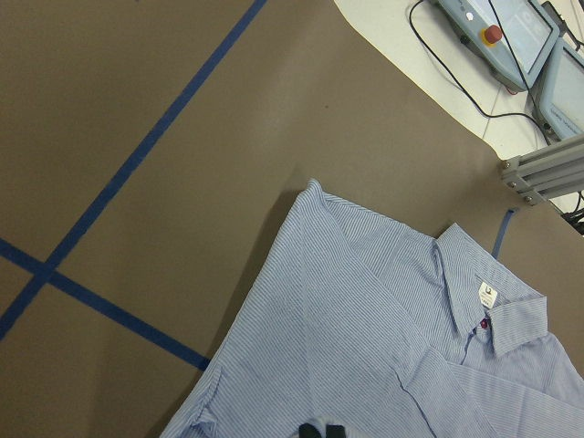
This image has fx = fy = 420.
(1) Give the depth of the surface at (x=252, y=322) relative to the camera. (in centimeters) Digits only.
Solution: 36.4
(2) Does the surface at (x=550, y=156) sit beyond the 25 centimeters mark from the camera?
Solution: Yes.
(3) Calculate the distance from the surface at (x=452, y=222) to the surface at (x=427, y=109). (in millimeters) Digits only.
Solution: 143
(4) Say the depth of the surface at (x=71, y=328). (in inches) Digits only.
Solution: 12.2
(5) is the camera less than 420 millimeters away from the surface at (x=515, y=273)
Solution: No.
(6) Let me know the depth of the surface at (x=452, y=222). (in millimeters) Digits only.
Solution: 505
